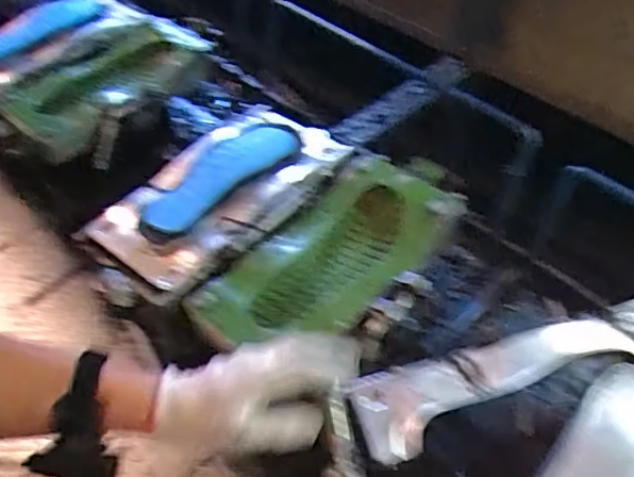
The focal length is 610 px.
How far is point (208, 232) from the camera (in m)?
0.807
